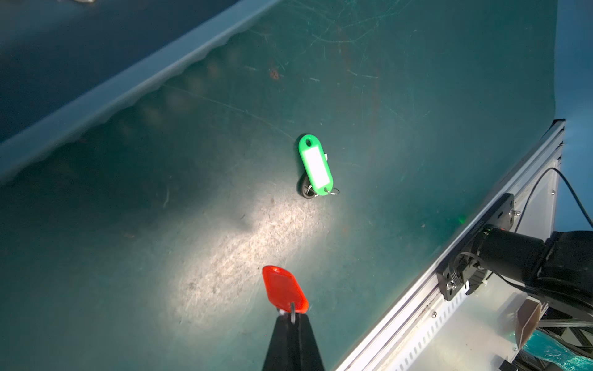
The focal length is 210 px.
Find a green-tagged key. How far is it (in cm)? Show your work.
Position in the image: (309, 146)
Edges: (305, 135), (326, 194)
Apparent size = sqrt((326 - 305)^2 + (194 - 135)^2) = 63 px
Physical size: about 5.1 cm
Distance = focal length * physical size / apparent size = 210 * 5.1 / 63 = 17.0 cm
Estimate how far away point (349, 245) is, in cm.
22.0
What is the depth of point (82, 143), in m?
0.113
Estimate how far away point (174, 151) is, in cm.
13.4
